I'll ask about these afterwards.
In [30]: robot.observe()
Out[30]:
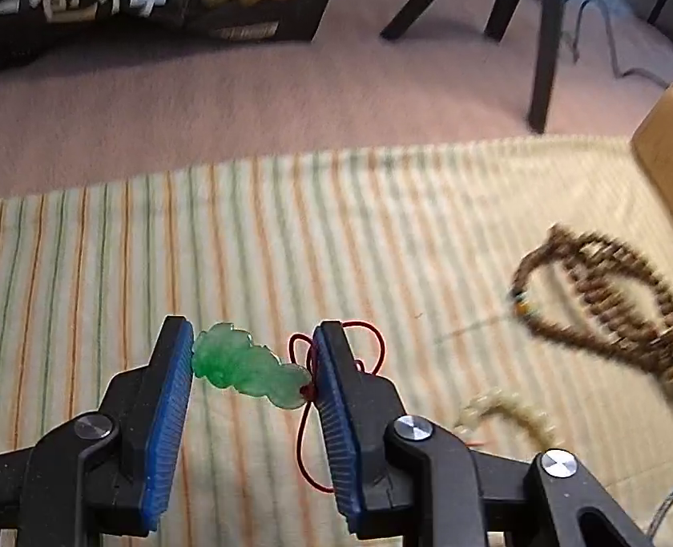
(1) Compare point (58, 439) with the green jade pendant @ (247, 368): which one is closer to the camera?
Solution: Point (58, 439) is the nearer one.
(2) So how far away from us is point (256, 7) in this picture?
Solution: Its depth is about 24.6cm.
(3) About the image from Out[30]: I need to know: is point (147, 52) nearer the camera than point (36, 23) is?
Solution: no
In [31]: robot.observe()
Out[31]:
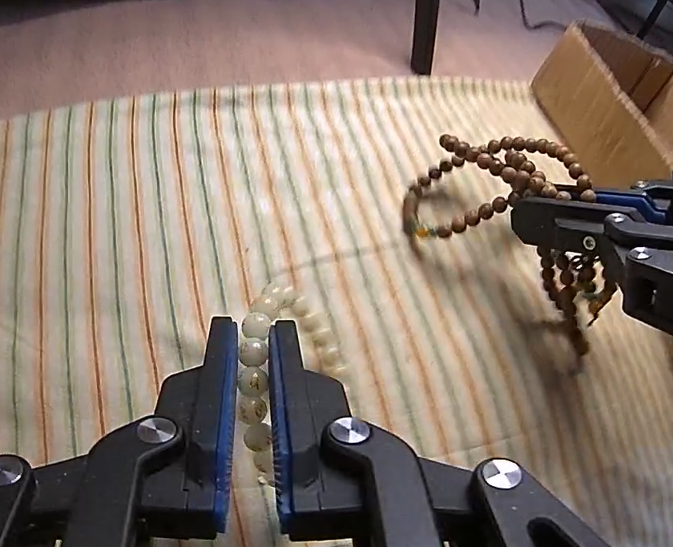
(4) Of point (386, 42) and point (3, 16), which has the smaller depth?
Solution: Point (3, 16), by the look of it.
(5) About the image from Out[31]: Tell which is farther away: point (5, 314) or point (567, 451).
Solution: The farther one is point (567, 451).
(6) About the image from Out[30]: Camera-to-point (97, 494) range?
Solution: 6.6cm or so.
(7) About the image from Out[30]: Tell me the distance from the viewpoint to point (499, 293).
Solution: Roughly 21.3cm from the viewpoint.
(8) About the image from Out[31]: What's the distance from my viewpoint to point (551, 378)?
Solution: Somewhere near 19.5cm.
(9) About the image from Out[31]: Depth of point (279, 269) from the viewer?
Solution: Approximately 18.2cm.
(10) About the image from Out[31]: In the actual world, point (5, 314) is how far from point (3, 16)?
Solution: They're about 19.7cm apart.
